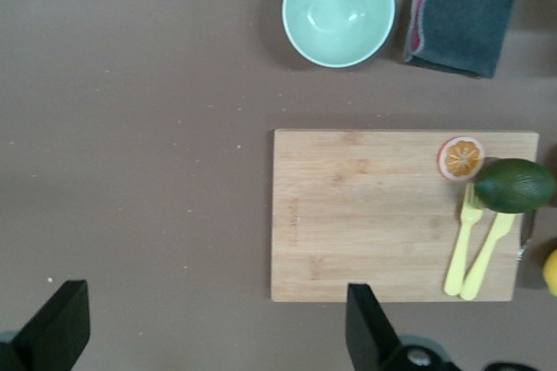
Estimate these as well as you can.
Question: What's the lateral misalignment of the cutting board at pixel (367, 208) relative to the jaws (mm)? Reply in plain English.
Answer: Relative to the jaws, the side-to-side position of the cutting board at pixel (367, 208) is 164 millimeters right.

Question: From the camera, how far is the cutting board at pixel (367, 208) (mm)? Reply in plain English.
Answer: The picture puts the cutting board at pixel (367, 208) at a depth of 559 millimeters.

